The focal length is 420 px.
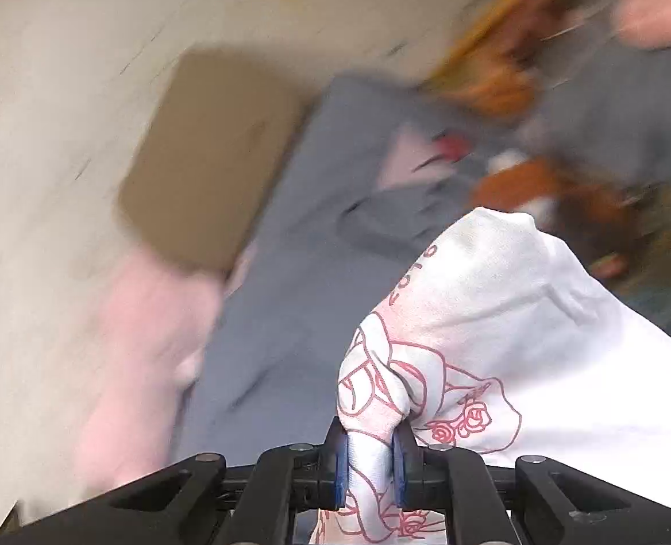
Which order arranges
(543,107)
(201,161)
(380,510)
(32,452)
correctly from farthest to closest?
1. (32,452)
2. (201,161)
3. (543,107)
4. (380,510)

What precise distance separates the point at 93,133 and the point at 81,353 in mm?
481

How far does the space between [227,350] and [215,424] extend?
0.477 feet

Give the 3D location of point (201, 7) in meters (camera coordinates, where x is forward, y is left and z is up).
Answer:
(0.734, 0.279, 0.551)

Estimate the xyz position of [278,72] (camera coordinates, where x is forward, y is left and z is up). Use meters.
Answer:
(0.663, 0.099, 0.337)

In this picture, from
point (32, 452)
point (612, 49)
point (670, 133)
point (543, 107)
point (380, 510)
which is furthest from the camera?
point (32, 452)

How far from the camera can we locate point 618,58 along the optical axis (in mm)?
312

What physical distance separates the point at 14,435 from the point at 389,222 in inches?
46.10

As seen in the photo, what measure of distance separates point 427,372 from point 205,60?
75.1cm

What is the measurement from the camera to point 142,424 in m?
0.732

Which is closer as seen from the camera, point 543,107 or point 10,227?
point 543,107

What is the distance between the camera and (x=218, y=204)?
0.685m

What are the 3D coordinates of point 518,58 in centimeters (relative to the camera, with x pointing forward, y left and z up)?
(50.2, -23.9, 30.2)

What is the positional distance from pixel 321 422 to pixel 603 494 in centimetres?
63.1

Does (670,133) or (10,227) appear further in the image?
(10,227)

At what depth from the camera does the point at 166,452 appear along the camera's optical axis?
2.487ft

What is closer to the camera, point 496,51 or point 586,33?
point 586,33

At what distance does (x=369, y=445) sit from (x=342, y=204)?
21.17 inches

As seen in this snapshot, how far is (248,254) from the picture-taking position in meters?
0.675

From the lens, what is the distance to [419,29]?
70.7 centimetres

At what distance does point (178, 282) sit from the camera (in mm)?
710

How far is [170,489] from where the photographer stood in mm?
75

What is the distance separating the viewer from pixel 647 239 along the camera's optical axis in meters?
0.375
